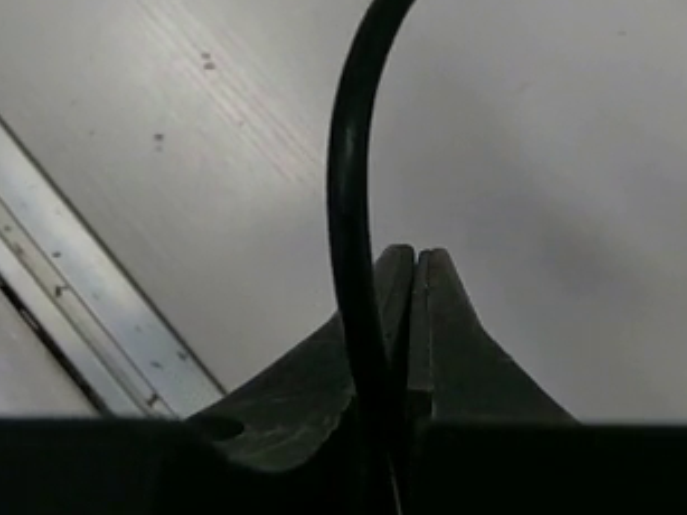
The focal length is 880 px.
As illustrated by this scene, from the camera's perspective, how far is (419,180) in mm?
388

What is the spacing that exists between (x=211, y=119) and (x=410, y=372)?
12.37 inches

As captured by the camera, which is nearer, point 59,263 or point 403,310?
point 403,310

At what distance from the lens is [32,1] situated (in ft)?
1.311

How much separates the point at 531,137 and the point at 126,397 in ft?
0.670

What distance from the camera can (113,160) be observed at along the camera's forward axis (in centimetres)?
39.0

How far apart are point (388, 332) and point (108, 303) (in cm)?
29.5

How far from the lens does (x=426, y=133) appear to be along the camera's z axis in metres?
0.391

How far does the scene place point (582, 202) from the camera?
1.266 feet

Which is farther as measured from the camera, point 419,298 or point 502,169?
point 502,169

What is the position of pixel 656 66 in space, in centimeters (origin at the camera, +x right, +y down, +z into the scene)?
(14.8, -9.0, 39.4)

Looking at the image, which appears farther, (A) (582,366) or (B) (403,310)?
(A) (582,366)

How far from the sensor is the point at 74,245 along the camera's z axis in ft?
1.264

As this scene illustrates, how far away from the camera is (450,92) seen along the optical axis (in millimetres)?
393

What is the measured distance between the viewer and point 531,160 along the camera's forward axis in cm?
38.9

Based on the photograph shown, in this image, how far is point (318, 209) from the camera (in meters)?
0.386

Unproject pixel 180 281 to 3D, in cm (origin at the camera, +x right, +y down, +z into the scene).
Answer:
(-6.7, 0.9, 38.3)

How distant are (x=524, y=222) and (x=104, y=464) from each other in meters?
0.362

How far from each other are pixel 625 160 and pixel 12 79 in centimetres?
27.5

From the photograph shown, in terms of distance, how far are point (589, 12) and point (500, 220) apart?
11.1cm

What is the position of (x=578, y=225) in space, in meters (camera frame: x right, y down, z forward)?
(0.105, -0.014, 0.384)
